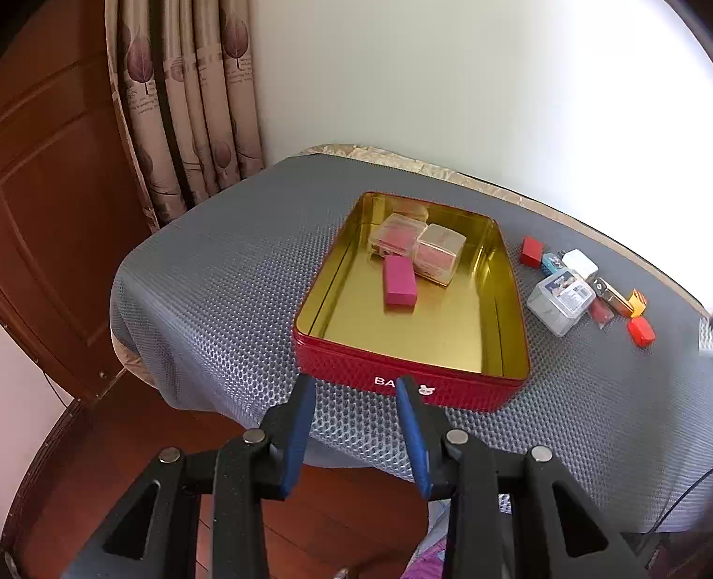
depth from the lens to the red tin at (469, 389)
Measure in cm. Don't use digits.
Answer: Eighteen centimetres
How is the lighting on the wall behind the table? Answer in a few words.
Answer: Bright, especially towards the right.
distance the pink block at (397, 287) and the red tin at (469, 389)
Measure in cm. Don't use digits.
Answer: Thirteen centimetres
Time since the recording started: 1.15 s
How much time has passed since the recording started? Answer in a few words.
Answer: 1.15 seconds
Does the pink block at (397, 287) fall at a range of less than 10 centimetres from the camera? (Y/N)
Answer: N
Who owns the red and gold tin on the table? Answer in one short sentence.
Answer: I can't tell from the photo who owns the tin.
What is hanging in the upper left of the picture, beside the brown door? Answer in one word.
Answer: Curtain
